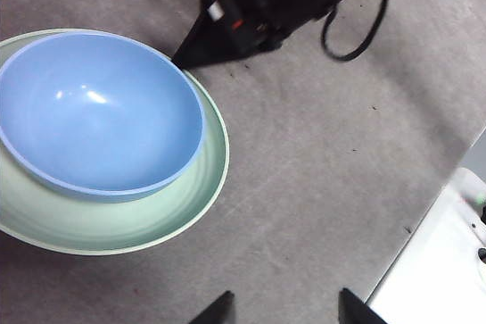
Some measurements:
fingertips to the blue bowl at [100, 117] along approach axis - 21 cm
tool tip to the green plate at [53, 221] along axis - 13 cm
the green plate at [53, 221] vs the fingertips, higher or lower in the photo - Higher
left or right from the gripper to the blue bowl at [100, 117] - Left
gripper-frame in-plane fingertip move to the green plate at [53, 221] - Left 15 cm, down 3 cm
